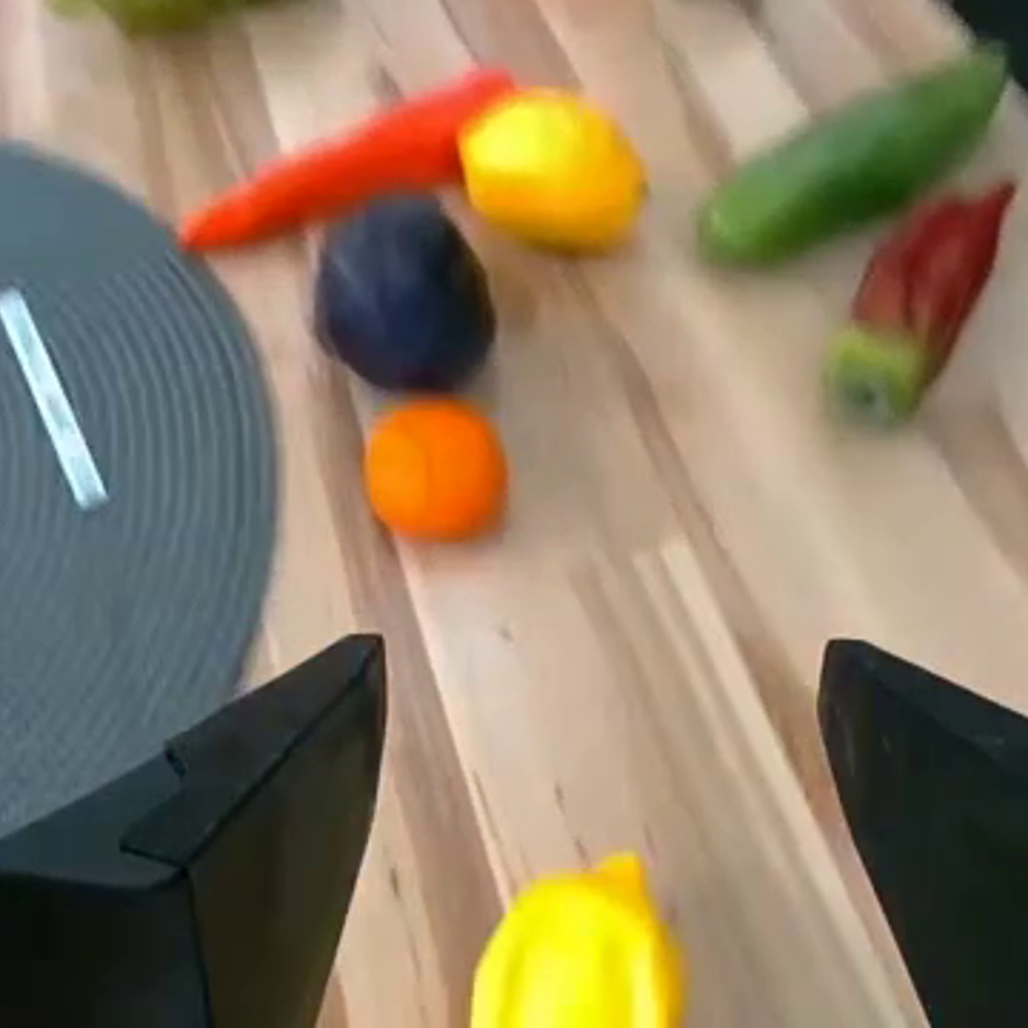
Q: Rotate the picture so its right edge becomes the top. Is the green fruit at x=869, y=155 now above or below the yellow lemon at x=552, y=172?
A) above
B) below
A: A)
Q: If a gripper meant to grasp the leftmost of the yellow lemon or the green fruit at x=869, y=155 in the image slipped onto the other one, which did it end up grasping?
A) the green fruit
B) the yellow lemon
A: A)
